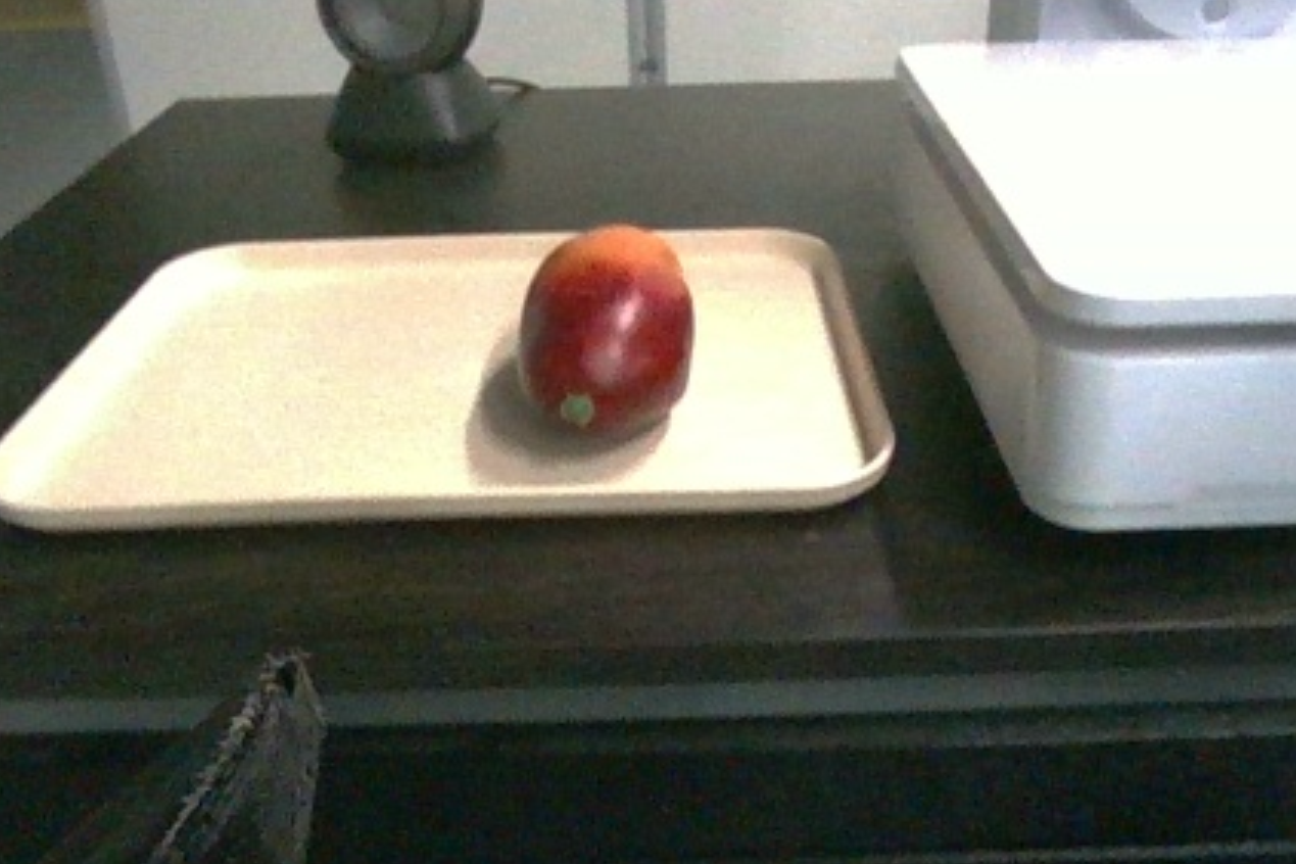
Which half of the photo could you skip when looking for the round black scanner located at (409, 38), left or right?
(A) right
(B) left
(A)
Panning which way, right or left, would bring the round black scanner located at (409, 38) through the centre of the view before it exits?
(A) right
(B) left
(B)
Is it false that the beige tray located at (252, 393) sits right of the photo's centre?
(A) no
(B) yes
(B)
